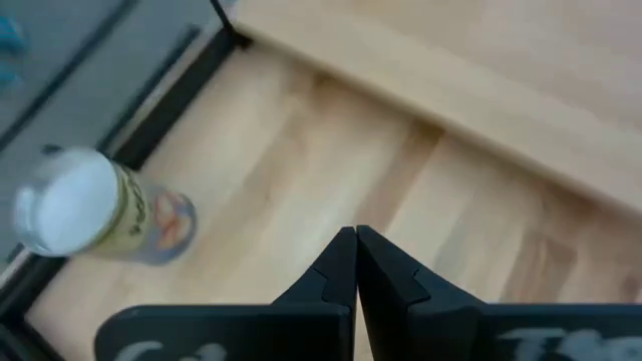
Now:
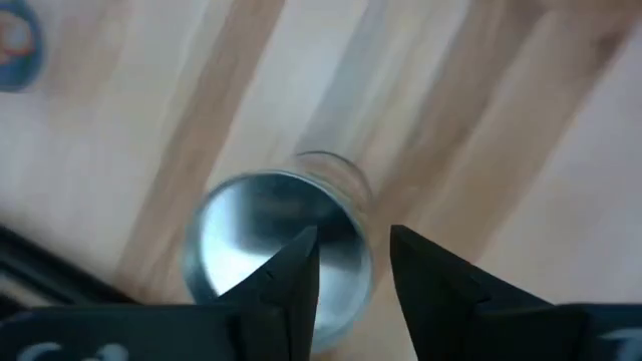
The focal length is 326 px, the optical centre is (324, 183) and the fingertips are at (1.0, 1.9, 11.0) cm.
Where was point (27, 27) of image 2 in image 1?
[191, 221]
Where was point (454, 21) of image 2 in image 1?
[512, 255]
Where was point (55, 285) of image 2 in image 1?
out of view
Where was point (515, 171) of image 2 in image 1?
out of view
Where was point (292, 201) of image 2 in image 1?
out of view
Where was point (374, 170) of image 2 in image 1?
out of view
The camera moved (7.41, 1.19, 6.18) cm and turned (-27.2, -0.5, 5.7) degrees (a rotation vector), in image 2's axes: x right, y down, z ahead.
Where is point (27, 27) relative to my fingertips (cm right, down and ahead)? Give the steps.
Same point in image 1: (191, 221)
Lens distortion: small
With the camera's turn undone = (191, 221) rotated by (27.2, 0.5, -5.7) degrees = (184, 75)
Disparity in x = 184 - 27 = 157 px
Pixels from centre = 184 - 324 = -140 px
Depth = (focal length * move right - pixels from centre * move ahead) / disparity = (326 * 7.41 - (-140) * 6.18) / 157 = (2415.66 - (-865.2)) / 157 = 3280.86 / 157 = 20.9 cm
Right of the camera: about -19.2 cm
Down from the camera: about -10.1 cm
Offset = (right, down, depth) - fingertips = (-19.2, -10.1, 20.9) - (1.0, 1.9, 11.0) = (-20.2, -12.0, 9.9) cm
Between the fingers? no
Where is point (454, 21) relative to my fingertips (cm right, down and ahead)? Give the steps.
Same point in image 1: (512, 255)
Lens distortion: small
With the camera's turn undone = (512, 255) rotated by (27.2, 0.5, -5.7) degrees = (519, 77)
Disparity in x = 519 - 454 = 65 px
Pixels from centre = 519 - 324 = 195 px
Depth = (focal length * move right - pixels from centre * move ahead) / disparity = (326 * 7.41 - 195 * 6.18) / 65 = (2415.66 - 1205.1) / 65 = 1210.56 / 65 = 18.6 cm
Right of the camera: about 7.5 cm
Down from the camera: about -9.4 cm
Offset = (right, down, depth) - fingertips = (7.5, -9.4, 18.6) - (1.0, 1.9, 11.0) = (6.5, -11.3, 7.6) cm
Between the fingers? no
